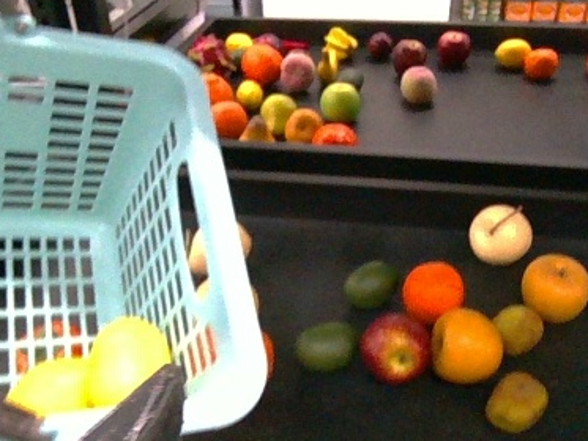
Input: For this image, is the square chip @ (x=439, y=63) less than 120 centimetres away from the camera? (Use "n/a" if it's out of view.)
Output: n/a
Input: Any red apple in view?
Output: yes
Input: How far into the scene is pixel (x=142, y=314), counting from the camera? Give it in cm.
Output: ~51.1 centimetres
